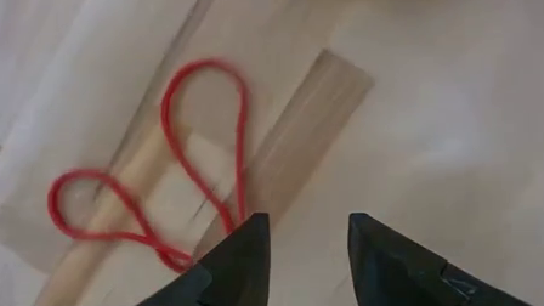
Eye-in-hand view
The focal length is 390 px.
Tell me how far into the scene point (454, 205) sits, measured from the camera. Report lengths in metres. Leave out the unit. 0.141
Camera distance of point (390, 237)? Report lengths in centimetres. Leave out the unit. 8.8
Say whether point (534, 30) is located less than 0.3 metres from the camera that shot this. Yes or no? Yes
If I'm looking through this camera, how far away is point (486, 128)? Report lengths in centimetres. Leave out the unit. 13.9
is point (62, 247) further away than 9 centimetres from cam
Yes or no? Yes
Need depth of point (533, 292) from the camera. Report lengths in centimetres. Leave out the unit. 14.0
